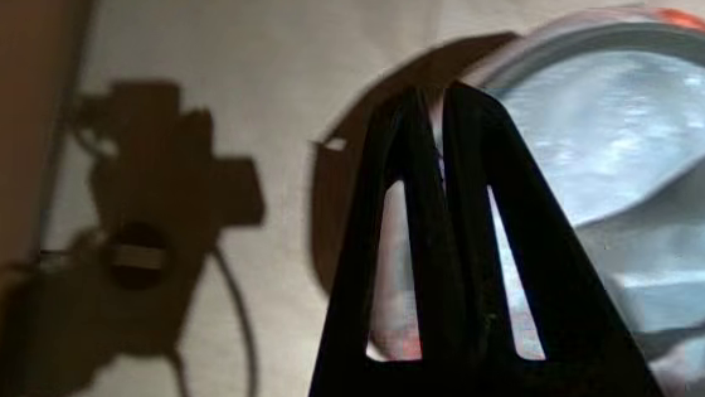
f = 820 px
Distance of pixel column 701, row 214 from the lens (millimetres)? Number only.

507

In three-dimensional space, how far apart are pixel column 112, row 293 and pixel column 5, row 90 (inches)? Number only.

8.0

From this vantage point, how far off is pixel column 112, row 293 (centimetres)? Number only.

72.1

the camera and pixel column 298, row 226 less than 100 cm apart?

yes

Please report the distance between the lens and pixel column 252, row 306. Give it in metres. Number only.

0.728

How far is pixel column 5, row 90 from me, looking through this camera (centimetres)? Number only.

60.9

